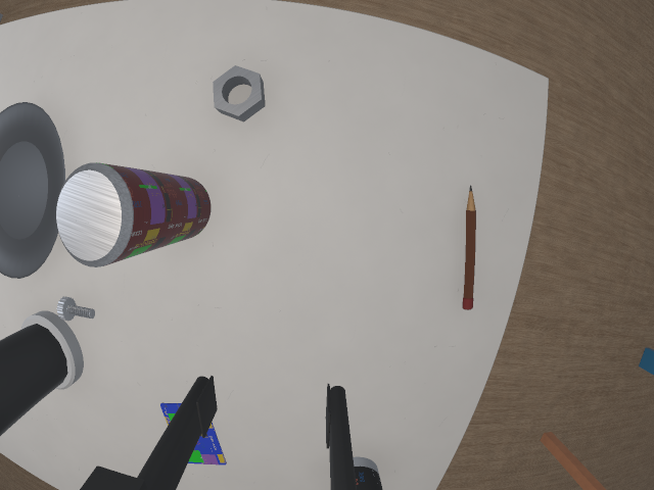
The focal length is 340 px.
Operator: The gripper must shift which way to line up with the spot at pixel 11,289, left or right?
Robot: Left
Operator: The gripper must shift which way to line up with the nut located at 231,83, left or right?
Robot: Left
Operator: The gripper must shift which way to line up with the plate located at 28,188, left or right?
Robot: Left
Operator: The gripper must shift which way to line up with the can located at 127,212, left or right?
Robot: Left
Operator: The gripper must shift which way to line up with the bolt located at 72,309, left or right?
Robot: Left
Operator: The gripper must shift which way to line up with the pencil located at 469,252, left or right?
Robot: Right
